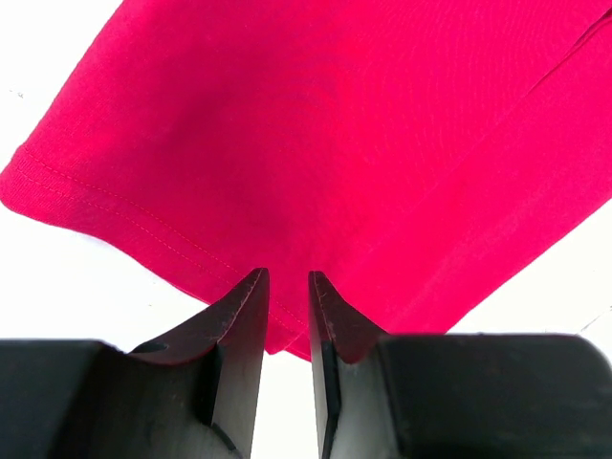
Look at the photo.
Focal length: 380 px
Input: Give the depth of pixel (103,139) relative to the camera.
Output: 135mm
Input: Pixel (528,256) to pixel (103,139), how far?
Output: 216mm
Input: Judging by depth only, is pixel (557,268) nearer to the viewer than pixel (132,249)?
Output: nope
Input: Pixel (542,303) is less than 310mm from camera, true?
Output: yep
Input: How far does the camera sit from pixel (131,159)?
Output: 144mm
